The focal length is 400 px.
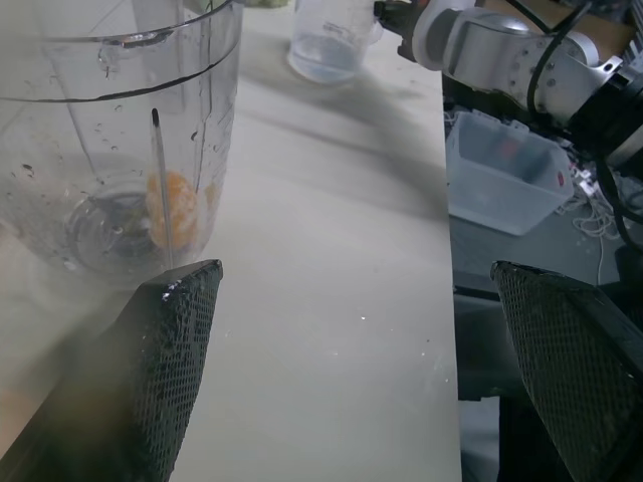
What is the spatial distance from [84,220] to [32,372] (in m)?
0.106

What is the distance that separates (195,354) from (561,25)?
0.338 meters

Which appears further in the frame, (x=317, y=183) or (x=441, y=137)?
(x=441, y=137)

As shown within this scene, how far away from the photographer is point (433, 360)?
0.265 meters

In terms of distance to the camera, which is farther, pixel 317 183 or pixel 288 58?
pixel 288 58

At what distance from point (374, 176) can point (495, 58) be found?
0.136 meters

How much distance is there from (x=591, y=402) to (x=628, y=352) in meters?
0.011

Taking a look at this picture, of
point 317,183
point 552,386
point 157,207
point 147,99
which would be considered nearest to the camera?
point 552,386

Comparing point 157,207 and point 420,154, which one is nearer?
point 157,207

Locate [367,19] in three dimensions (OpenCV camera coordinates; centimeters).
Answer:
(4.7, -22.4, 39.4)

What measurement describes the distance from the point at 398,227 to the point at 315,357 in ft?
0.444

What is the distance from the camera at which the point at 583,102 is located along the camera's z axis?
0.280 metres

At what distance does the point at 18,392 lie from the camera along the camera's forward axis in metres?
0.206

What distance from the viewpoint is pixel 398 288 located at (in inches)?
11.56

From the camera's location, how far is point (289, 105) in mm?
392

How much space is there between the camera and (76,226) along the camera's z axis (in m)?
0.174

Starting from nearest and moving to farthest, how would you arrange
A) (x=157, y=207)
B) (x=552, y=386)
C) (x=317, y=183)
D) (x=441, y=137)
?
(x=552, y=386), (x=157, y=207), (x=317, y=183), (x=441, y=137)

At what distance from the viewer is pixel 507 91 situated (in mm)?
319

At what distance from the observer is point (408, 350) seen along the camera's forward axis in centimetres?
26.6

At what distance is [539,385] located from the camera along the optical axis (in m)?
0.080

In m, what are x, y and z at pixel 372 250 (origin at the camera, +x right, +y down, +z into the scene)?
(0.041, 0.007, 0.309)

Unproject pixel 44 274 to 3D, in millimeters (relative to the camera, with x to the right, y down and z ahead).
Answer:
(-173, 21, 246)

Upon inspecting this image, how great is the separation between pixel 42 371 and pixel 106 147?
0.152 m
